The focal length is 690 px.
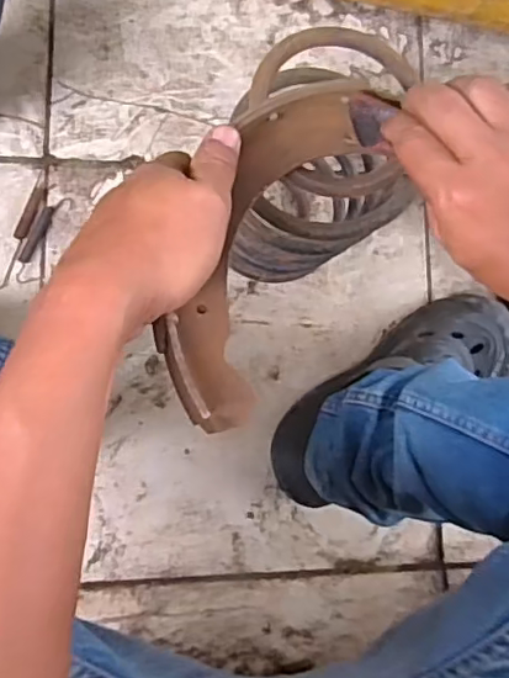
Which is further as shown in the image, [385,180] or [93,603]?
[93,603]

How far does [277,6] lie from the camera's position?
0.711m

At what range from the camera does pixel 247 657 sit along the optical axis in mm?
709

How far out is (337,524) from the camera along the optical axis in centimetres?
73.1

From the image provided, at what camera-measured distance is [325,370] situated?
73.8cm

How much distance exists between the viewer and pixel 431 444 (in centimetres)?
53.9

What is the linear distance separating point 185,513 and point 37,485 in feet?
1.490

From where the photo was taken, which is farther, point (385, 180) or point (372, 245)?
point (372, 245)

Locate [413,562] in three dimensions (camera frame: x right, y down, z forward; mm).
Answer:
(159, 219, 743)

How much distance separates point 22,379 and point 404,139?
219mm

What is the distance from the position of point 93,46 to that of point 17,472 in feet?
1.810

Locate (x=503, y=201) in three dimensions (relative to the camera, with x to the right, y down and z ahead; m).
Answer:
(0.119, -0.066, 0.328)

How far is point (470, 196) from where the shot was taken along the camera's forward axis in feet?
1.076

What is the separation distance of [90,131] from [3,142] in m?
0.087

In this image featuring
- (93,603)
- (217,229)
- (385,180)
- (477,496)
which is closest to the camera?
(217,229)

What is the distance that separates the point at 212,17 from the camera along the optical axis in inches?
27.44

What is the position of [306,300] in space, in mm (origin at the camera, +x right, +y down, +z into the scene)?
(53, -43, 723)

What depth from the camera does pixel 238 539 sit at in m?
0.713

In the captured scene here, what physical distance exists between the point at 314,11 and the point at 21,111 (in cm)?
33.3

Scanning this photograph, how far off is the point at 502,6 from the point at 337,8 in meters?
0.189

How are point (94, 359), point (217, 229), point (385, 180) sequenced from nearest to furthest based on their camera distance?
point (94, 359)
point (217, 229)
point (385, 180)

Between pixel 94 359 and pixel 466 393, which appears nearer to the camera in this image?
pixel 94 359

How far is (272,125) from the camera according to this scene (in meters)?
0.380
